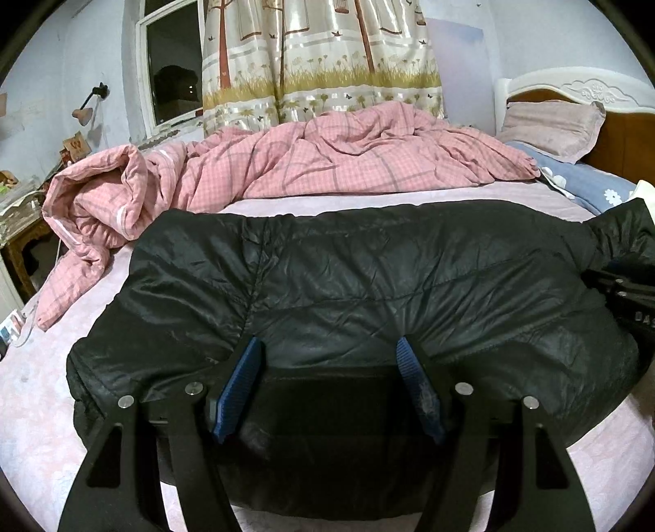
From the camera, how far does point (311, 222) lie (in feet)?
0.528

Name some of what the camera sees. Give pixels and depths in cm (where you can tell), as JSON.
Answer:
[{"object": "pillow", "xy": [553, 127]}, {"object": "rumpled pink quilt", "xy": [307, 164], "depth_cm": 53.5}, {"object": "bed", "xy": [25, 409]}]

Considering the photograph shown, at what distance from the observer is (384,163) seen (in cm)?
49.7

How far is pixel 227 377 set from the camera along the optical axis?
3.10 inches

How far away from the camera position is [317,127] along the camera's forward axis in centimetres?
63.9

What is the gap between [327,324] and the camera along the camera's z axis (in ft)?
0.400

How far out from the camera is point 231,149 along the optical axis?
545mm

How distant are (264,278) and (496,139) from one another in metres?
0.714

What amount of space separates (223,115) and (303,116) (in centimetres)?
38.1

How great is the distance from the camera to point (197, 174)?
19.81 inches

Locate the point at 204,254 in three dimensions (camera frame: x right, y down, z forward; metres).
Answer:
(-0.073, -0.011, 0.140)

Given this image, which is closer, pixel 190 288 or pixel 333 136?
pixel 190 288

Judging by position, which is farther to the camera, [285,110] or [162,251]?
[285,110]

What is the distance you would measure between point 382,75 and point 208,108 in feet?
2.783

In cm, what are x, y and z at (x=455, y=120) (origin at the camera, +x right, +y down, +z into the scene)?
(72.7, -84.8, 107.6)

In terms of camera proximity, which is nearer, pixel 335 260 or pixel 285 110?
pixel 335 260

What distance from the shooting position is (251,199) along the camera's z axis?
56.7cm

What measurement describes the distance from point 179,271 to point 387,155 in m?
0.517
